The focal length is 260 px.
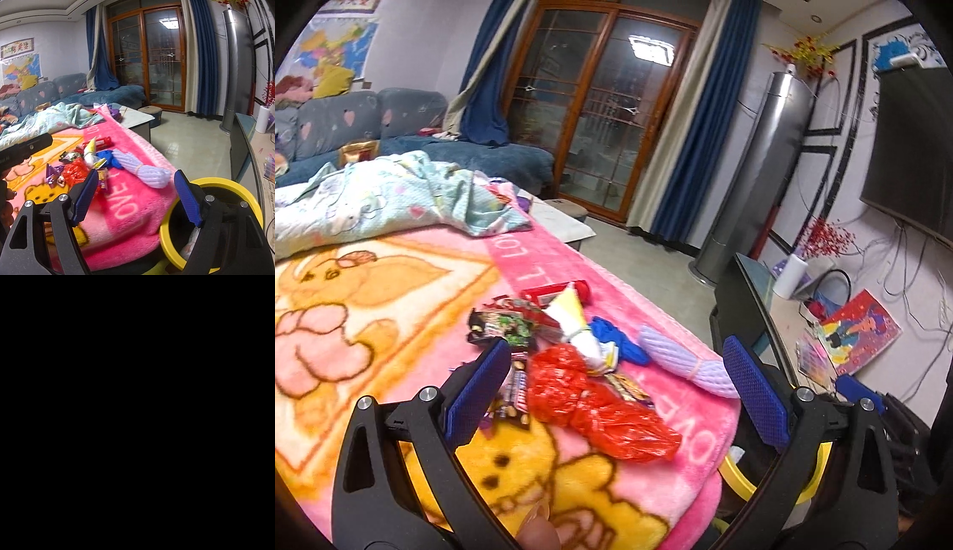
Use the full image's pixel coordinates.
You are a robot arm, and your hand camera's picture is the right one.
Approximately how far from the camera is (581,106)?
7.029ft

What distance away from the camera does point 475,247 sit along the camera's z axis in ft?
1.300

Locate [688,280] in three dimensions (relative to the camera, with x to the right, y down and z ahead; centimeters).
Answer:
(56.3, 8.8, 190.7)

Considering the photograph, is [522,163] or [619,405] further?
[522,163]

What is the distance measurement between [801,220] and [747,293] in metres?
0.831

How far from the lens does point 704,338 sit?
1.354m

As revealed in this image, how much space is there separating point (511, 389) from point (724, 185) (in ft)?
7.389

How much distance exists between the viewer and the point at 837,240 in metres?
0.808

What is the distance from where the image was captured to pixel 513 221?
48.8 centimetres

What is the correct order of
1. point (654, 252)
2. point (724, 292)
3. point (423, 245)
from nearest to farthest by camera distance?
1. point (423, 245)
2. point (724, 292)
3. point (654, 252)

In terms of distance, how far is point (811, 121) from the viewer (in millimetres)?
1374

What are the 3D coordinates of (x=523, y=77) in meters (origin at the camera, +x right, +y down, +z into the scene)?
(-0.949, -2.024, 2.088)

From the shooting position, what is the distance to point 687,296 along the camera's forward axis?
5.593 feet

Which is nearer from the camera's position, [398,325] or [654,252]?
[398,325]

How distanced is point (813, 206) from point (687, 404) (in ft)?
5.379

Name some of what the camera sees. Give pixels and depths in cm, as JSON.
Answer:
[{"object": "red bag", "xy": [596, 402], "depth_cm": 19.5}, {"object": "pink blanket", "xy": [571, 270], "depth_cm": 43.1}]

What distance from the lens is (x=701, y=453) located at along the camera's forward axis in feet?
0.667

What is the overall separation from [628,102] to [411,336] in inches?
100.64
